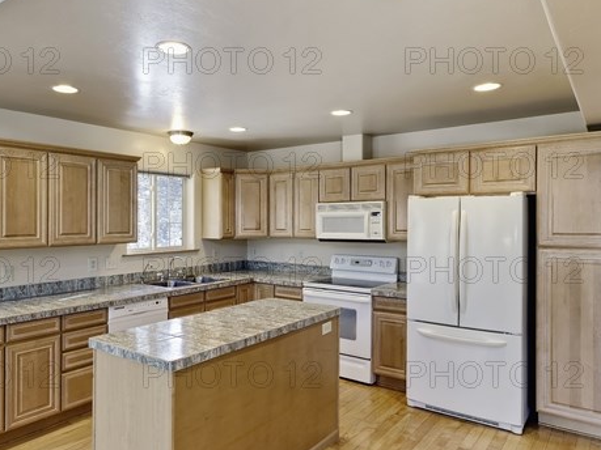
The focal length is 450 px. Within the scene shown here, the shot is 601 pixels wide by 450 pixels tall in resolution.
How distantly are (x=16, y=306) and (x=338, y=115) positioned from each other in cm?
295

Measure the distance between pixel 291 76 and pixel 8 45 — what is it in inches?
60.5

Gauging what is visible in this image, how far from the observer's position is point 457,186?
3691 millimetres

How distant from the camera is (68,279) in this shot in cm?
389

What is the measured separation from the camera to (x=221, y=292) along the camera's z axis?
15.4ft

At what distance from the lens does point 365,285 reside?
14.7ft

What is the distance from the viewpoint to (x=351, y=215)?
15.2 feet

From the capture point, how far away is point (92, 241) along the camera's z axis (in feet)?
12.3

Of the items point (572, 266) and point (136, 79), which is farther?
point (572, 266)

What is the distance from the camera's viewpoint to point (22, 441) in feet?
10.1

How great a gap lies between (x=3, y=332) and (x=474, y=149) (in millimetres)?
3654

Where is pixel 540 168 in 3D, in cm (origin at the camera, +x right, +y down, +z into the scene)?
(172, -41, 338)

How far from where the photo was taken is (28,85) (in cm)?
285

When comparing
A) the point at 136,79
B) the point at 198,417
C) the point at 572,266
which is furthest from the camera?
the point at 572,266

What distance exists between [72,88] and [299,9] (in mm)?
1850

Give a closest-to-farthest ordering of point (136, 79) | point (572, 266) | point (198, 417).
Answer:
1. point (198, 417)
2. point (136, 79)
3. point (572, 266)

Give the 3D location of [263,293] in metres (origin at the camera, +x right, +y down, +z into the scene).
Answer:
(-0.41, 0.76, 4.99)

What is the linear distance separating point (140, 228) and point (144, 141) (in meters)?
0.90

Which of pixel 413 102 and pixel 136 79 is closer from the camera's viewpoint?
pixel 136 79

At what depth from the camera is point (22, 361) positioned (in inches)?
119

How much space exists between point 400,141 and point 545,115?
1.32 meters

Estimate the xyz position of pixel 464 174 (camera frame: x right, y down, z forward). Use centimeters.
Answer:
(129, -40, 366)

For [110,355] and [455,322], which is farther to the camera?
[455,322]
